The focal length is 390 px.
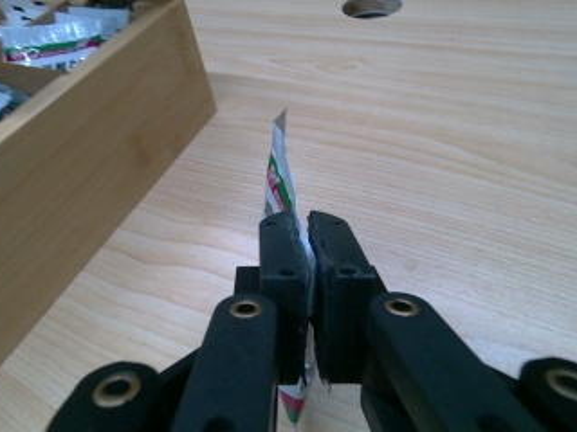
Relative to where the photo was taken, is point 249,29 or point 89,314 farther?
point 249,29

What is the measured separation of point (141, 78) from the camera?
196 mm

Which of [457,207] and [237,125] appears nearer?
[457,207]

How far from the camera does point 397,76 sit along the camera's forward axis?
0.864 ft

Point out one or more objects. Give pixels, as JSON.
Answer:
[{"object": "packet", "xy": [278, 177]}]

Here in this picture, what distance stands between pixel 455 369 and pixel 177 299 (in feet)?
0.46

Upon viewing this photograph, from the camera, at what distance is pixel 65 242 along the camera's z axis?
0.582ft

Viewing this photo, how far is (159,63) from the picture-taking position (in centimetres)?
20.5

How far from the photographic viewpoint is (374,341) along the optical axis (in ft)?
0.22

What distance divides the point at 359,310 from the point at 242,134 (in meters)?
0.19

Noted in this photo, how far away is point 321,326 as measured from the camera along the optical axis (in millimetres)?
81

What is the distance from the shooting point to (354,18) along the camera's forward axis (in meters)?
0.33

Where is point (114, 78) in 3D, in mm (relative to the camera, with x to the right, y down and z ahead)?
(-82, -65, 180)

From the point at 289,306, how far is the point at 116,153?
153 mm

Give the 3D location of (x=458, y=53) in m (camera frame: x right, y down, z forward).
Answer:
(0.116, -0.112, 0.273)

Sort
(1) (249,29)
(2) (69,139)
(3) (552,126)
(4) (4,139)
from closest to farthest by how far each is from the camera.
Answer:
(4) (4,139) < (2) (69,139) < (3) (552,126) < (1) (249,29)

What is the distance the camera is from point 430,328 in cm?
6.5

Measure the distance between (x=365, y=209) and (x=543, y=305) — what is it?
3.22 inches
